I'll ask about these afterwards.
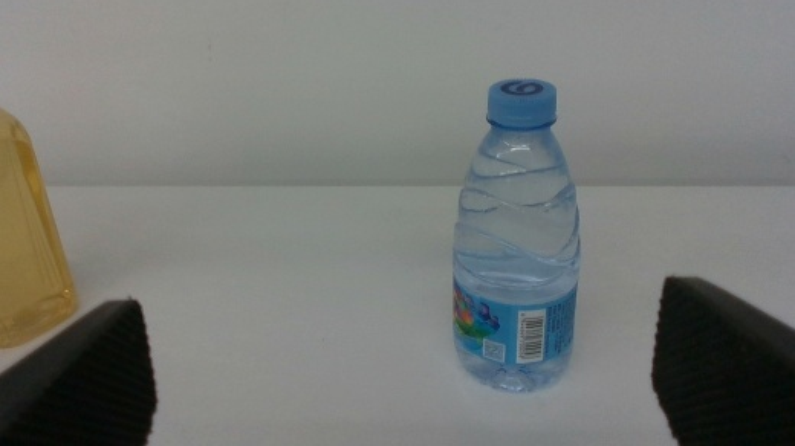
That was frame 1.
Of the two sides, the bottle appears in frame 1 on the right.
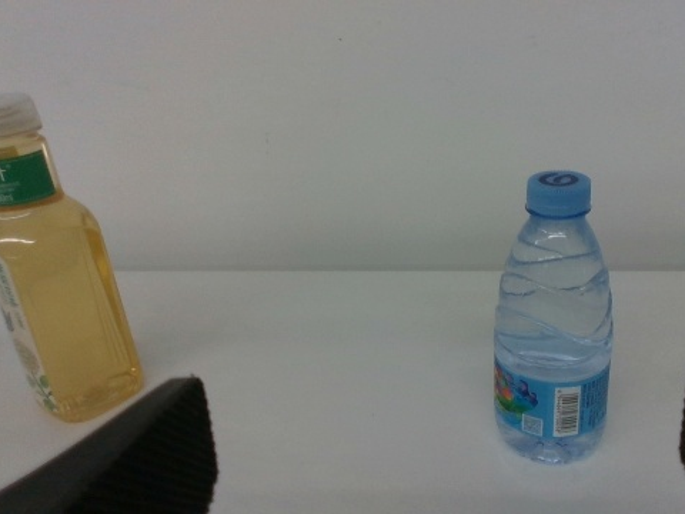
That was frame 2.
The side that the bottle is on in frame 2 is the right.
